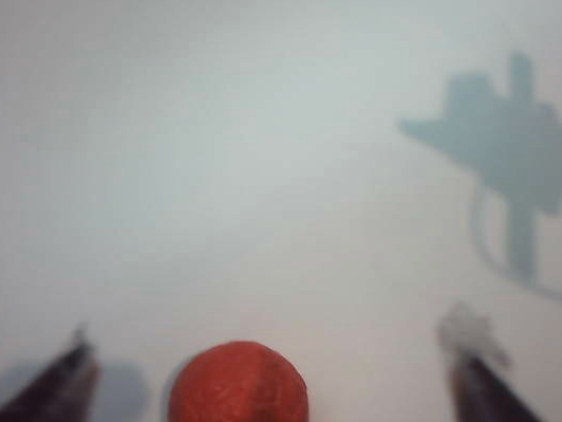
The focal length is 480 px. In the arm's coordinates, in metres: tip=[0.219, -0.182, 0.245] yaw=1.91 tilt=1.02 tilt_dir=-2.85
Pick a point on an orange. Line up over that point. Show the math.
Orange: pixel (240, 383)
Where the gripper would land: (263, 407)
Error right in the image: about -0.011 m
Error up in the image: about 0.010 m
Image right, in the arm's axes = (cos(yaw), sin(yaw)) = (cos(1.91), sin(1.91)) = (-0.333, 0.943)
Image up, in the arm's axes = (-sin(yaw), cos(yaw)) = (-0.943, -0.333)
Move = error right * image right + error up * image up = -0.011 * (-0.333, 0.943) + 0.010 * (-0.943, -0.333) = (-0.006, -0.014) m
Goal = tip + move = (0.219, -0.182) + (-0.006, -0.014) = (0.213, -0.196) m
Distance to move = sqrt((-0.006)^2 + (-0.014)^2) = 0.015 m
Lined up before the move (within 0.02 m)? 0.015 < 0.02, so yes
